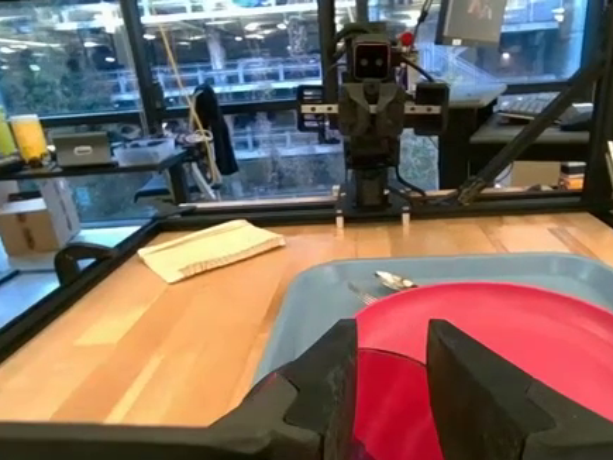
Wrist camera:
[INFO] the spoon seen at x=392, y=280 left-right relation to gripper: Right
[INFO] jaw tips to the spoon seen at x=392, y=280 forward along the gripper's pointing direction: 40.3 cm
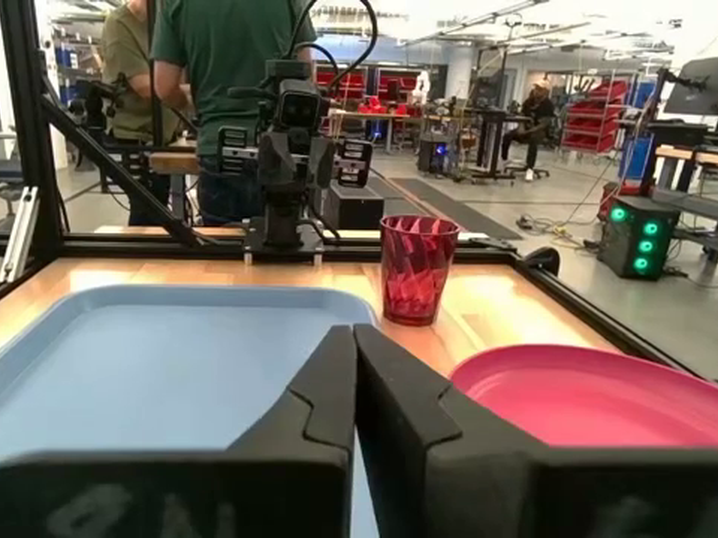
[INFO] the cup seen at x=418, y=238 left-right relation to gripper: Right
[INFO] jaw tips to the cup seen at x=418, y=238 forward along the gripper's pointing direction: 40.3 cm
